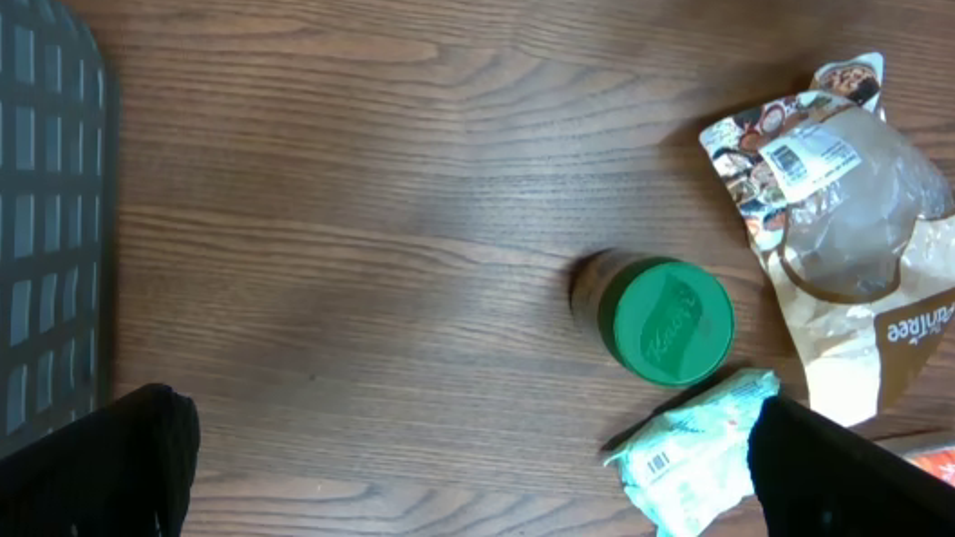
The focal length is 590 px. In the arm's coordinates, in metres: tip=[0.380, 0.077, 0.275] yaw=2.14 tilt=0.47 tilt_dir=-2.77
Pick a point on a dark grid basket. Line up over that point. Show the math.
Dark grid basket: at (2, 93)
Going straight down, the gripper lands at: (425, 267)
Error right in the image ≈ -0.164 m
Error up in the image ≈ 0.079 m
Image right, in the arm's axes = (cos(yaw), sin(yaw)) = (cos(2.14), sin(2.14)) = (-0.539, 0.842)
Image up, in the arm's axes = (-sin(yaw), cos(yaw)) = (-0.842, -0.539)
Move = error right × image right + error up × image up = -0.164 × (-0.539, 0.842) + 0.079 × (-0.842, -0.539) = (0.022, -0.181) m
Target = tip + move = (0.380, 0.077) + (0.022, -0.181) = (0.402, -0.104) m
Distance to move = √(0.022² + (-0.181)²) = 0.182 m
Lined up before moving (within 0.02 m)? 0.182 ≥ 0.02, so no
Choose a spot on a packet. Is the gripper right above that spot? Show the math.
Packet: at (861, 237)
Going straight down, the gripper lands at: (425, 267)
Error right in the image ≈ 0.266 m
Error up in the image ≈ 0.021 m
Image right, in the arm's axes = (cos(yaw), sin(yaw)) = (cos(2.14), sin(2.14)) = (-0.539, 0.842)
Image up, in the arm's axes = (-sin(yaw), cos(yaw)) = (-0.842, -0.539)
Move = error right × image right + error up × image up = 0.266 × (-0.539, 0.842) + 0.021 × (-0.842, -0.539) = (-0.161, 0.213) m
Target = tip + move = (0.380, 0.077) + (-0.161, 0.213) = (0.219, 0.290) m
Distance to move = √((-0.161)² + 0.213²) = 0.267 m
Lined up (within 0.02 m)? 0.267 ≥ 0.02, so no
